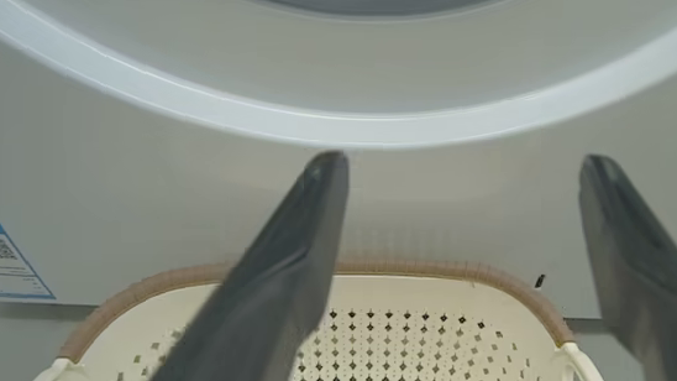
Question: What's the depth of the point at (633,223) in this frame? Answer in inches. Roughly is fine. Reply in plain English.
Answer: The z-distance from the camera to the point at (633,223) is 3 inches.

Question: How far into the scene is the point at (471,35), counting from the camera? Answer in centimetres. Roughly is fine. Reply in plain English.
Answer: The point at (471,35) has a depth from the camera of 29 centimetres.

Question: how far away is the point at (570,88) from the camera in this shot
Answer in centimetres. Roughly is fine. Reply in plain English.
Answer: The distance from the camera to the point at (570,88) is 30 centimetres.

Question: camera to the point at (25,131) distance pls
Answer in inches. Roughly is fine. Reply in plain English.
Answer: The point at (25,131) lies at roughly 14 inches from the camera.

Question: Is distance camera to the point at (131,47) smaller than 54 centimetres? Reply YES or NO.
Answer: YES

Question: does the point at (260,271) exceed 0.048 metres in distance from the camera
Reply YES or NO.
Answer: YES

